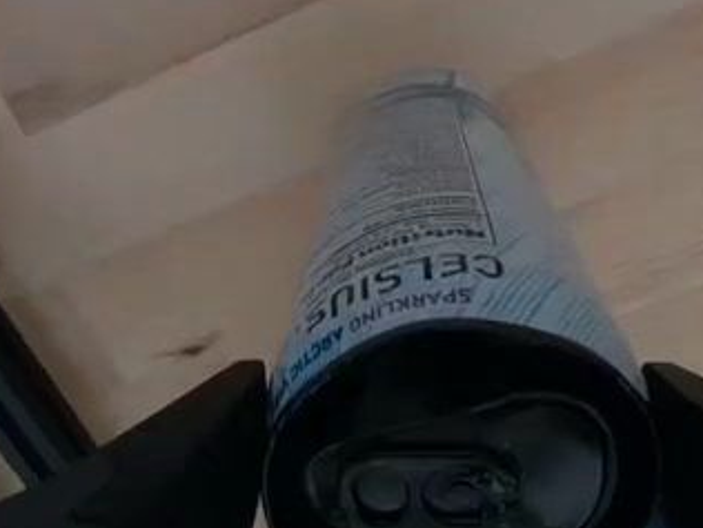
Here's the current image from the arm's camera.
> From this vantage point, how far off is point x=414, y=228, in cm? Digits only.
11.7
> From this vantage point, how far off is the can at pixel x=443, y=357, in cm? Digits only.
9.6
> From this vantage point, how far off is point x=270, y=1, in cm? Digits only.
22.2
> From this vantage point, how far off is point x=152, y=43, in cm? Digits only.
22.9
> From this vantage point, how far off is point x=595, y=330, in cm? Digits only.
9.8
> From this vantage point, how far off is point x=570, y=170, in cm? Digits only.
23.6
